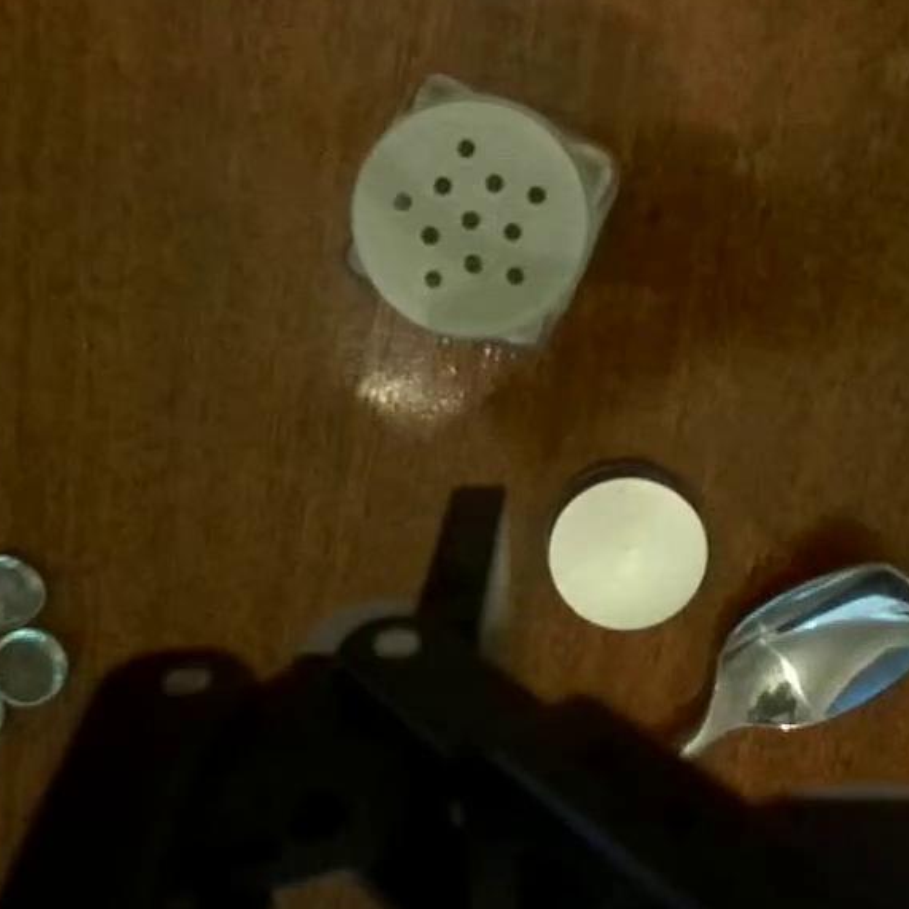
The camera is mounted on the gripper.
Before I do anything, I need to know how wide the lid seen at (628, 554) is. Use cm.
4.2 centimetres.

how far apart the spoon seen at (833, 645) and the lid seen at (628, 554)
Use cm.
5.7 centimetres.

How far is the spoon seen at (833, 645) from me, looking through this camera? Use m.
0.299 metres.

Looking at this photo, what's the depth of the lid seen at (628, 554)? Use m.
0.303 metres.

